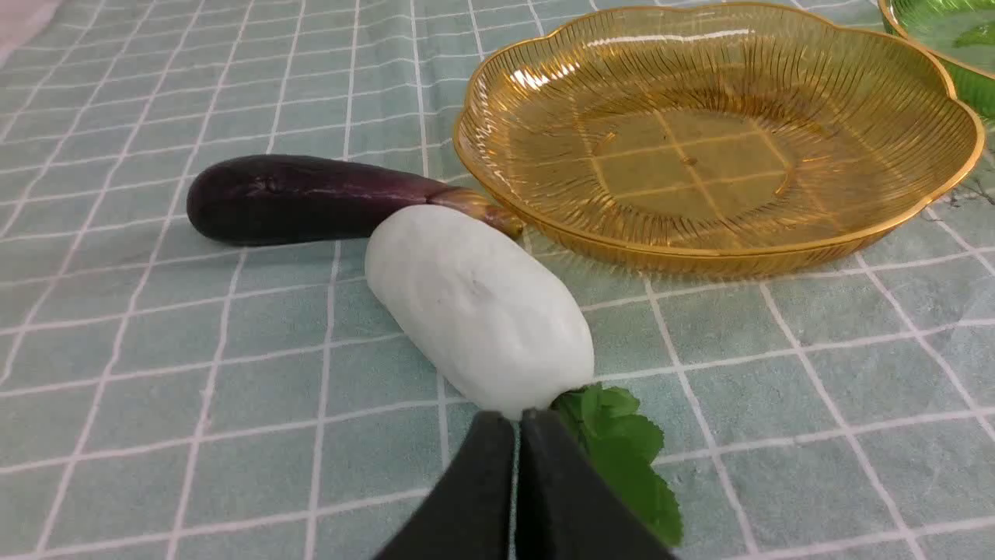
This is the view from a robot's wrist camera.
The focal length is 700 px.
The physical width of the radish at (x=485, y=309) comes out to five centimetres.
